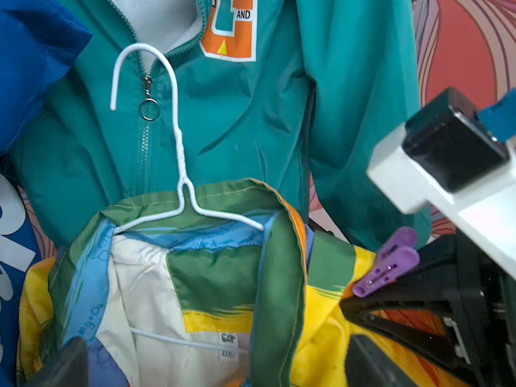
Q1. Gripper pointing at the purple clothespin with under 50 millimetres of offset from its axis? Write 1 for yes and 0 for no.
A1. 0

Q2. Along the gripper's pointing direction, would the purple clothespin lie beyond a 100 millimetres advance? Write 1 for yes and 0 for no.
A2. 0

